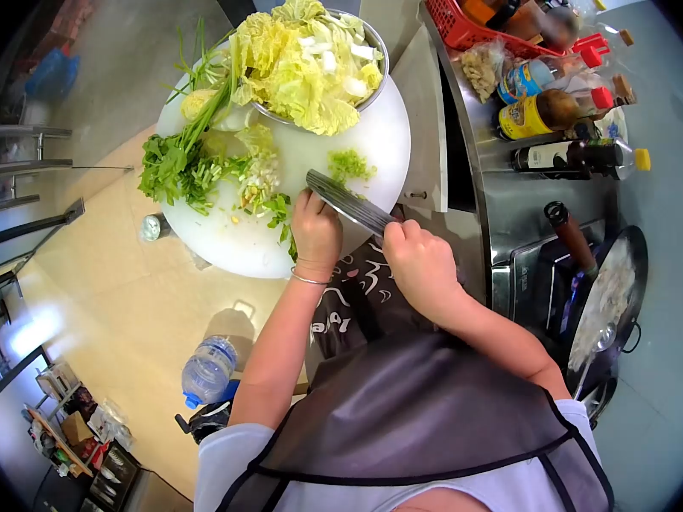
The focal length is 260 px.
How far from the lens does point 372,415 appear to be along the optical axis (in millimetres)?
197

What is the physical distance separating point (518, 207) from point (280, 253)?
44.4 centimetres

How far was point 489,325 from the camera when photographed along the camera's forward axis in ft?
0.870

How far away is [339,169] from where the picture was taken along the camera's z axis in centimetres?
36.8

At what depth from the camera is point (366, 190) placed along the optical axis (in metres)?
0.375

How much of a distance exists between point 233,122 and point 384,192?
24.0cm

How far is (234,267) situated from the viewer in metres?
0.393

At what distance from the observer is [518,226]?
42.8cm

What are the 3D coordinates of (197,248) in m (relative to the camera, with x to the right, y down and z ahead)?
(-0.233, -0.014, 0.379)

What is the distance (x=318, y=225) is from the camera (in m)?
0.312

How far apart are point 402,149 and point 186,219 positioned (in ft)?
1.159

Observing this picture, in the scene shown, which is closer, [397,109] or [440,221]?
[397,109]

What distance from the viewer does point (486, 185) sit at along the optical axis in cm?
41.0

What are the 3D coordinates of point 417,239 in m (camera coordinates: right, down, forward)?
(0.079, -0.017, 0.266)

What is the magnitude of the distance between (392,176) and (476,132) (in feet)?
0.650

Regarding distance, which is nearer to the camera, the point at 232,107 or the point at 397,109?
the point at 232,107

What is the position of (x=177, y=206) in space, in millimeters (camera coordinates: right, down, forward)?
(-263, -81, 358)

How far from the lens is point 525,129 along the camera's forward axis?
312mm

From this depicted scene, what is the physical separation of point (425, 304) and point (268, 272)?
0.243 metres

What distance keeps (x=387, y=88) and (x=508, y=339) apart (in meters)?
0.392
